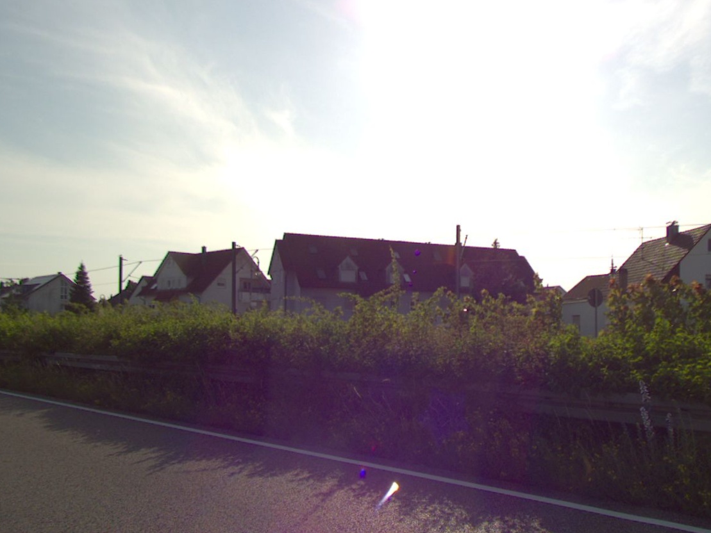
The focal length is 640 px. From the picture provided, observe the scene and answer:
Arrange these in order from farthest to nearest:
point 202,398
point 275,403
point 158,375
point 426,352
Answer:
1. point 158,375
2. point 202,398
3. point 275,403
4. point 426,352

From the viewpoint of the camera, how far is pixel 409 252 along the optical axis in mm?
71125

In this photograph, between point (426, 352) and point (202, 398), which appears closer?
point (426, 352)

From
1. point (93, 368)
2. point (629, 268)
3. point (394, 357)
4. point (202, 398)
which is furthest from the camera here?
point (629, 268)

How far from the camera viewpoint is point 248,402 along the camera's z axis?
31.1 ft

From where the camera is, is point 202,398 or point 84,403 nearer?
point 202,398

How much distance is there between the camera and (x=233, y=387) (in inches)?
395

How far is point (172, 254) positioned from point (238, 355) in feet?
245

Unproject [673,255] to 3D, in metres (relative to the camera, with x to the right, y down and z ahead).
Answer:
(21.77, -0.74, 42.65)

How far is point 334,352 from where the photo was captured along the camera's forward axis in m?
8.56

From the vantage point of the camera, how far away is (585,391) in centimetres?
569

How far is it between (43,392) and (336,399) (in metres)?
8.04

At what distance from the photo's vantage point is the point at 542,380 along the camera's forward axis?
20.2 feet

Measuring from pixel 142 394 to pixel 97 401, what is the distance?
1103 mm

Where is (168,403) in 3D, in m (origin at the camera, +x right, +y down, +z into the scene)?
(-2.85, 2.05, 9.86)

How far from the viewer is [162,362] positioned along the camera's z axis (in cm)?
1113

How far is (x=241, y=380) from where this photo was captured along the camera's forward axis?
32.2 feet

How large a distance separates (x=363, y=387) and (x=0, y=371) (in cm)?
1253

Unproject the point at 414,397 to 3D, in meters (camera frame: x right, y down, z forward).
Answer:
(0.69, 1.48, 7.33)

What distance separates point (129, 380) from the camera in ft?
39.9

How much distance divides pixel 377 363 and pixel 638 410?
10.6ft

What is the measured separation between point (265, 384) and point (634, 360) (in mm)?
5231

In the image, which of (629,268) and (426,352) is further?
(629,268)
